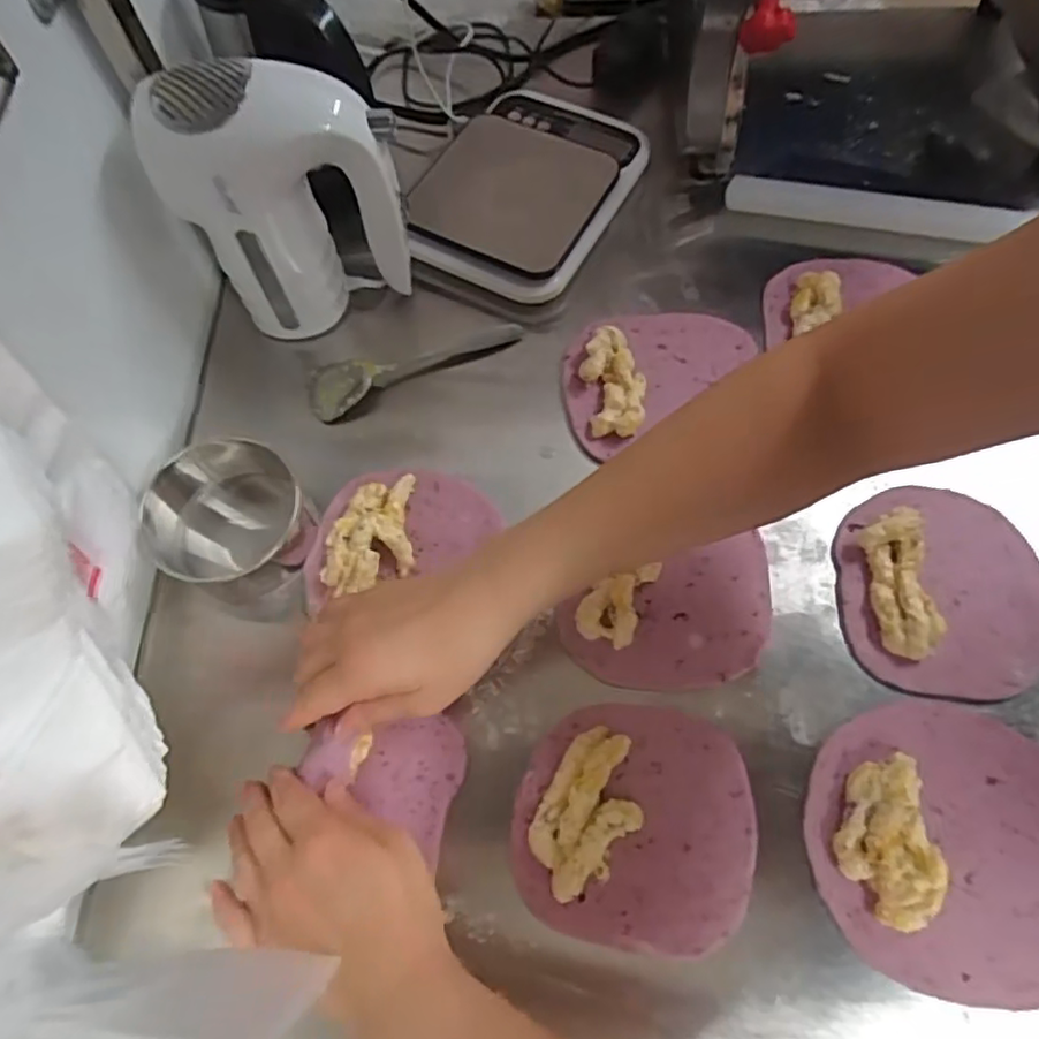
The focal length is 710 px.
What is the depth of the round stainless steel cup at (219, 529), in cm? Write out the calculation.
Edge pixels: (238, 438), (239, 617)
Real size across the view ≈ 12.1 cm
Size in the image = √((239 − 238)² + (617 − 438)²) = 179 px
Depth = focal length × real size ÷ size in the image = 710 × 12.1 ÷ 179 = 48.0 cm
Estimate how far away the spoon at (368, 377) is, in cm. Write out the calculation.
Edge pixels: (313, 413), (517, 324)
Real size across the view ≈ 16.8 cm
Size in the image = √((517 − 313)² + (413 − 324)²) = 223 px
Depth = focal length × real size ÷ size in the image = 710 × 16.8 ÷ 223 = 53.5 cm
